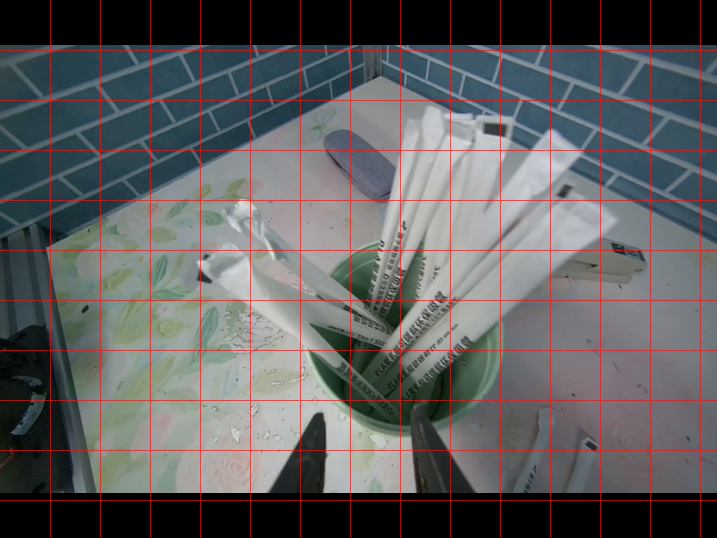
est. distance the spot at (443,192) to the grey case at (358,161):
291 mm.
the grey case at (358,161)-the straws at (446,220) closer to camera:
The straws.
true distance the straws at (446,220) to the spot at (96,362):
407 mm.
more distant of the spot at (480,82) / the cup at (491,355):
The spot at (480,82).
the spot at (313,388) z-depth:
268 mm.
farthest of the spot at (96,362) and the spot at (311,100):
The spot at (311,100).
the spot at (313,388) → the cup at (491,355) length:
193 mm.
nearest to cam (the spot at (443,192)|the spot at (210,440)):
The spot at (443,192).
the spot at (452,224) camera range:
137 mm.
